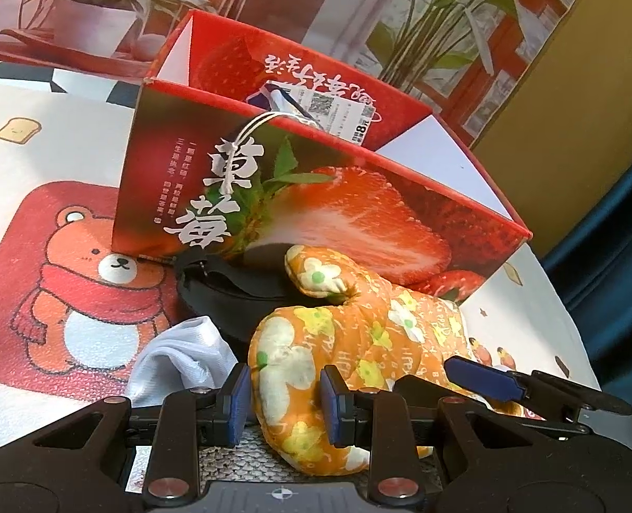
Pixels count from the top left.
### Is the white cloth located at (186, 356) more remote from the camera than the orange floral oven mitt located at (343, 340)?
No.

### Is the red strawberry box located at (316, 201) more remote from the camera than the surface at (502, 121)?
No.

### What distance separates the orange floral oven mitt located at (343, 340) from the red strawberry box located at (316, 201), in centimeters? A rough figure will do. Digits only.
9

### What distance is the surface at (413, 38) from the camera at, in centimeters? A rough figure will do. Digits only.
56

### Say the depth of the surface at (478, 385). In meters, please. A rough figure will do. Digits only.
0.24

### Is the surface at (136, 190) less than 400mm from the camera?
Yes.

